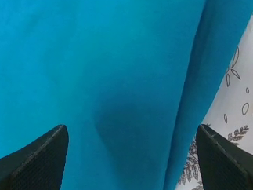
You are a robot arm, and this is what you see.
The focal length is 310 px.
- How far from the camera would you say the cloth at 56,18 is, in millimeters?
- Somewhere near 183mm.
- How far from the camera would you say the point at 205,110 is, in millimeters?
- Somewhere near 164mm.
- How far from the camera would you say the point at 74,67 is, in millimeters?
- Somewhere near 177mm.
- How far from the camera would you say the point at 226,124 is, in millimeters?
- Somewhere near 174mm.
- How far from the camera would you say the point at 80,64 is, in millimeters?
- Somewhere near 176mm.
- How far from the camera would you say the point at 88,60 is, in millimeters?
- Somewhere near 174mm.
